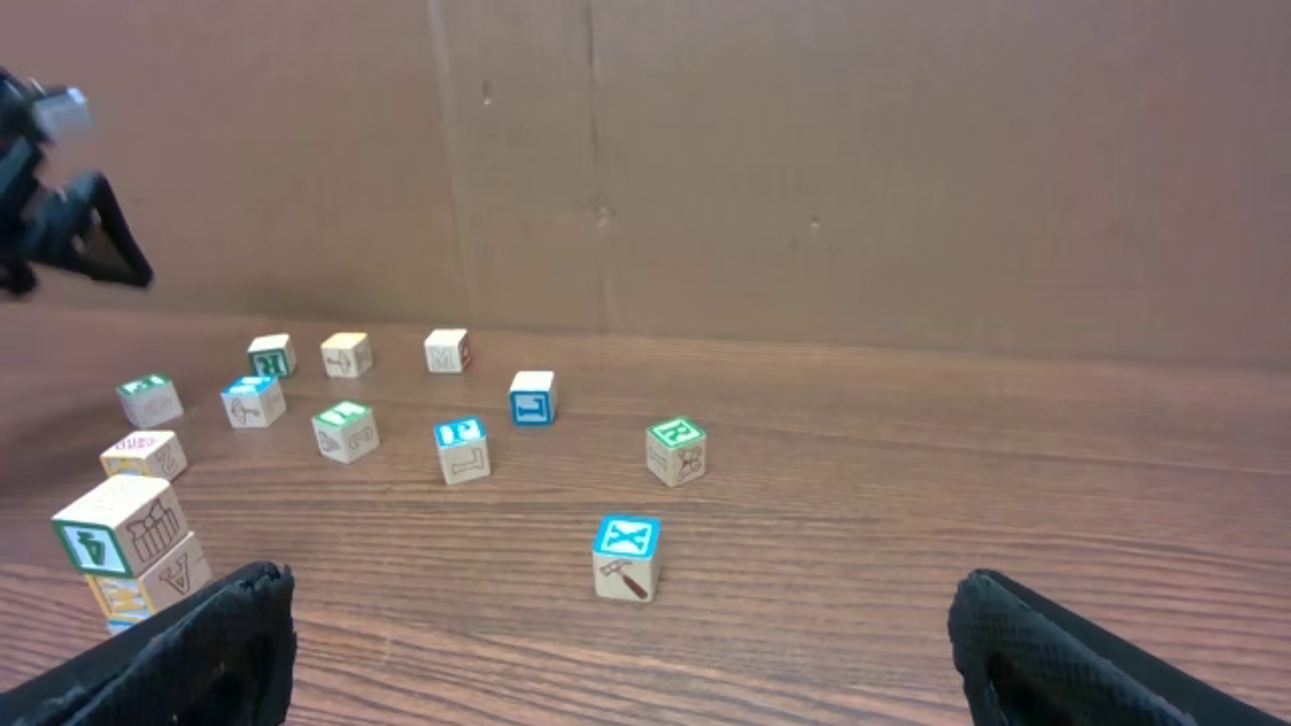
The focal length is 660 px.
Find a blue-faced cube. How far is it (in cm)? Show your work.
Location: (626, 563)
Opposite edges: (624, 599), (628, 516)
Span in the image = sqrt((628 - 624)^2 + (599 - 516)^2) = 83 px
True span ≈ 4.1 cm
Depth = focal length * true span / span in the image = 660 * 4.1 / 83 = 32.6 cm
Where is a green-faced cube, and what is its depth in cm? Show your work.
Location: (347, 436)
Opposite edges: (338, 403), (354, 461)
Span in the image = sqrt((354 - 338)^2 + (461 - 403)^2) = 60 px
True span ≈ 4.2 cm
Depth = focal length * true span / span in the image = 660 * 4.2 / 60 = 46.2 cm
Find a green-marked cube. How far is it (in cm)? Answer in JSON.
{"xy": [150, 400], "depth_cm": 50.3}
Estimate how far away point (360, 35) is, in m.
0.57
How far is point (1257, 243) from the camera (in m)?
0.50
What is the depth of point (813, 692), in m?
0.28
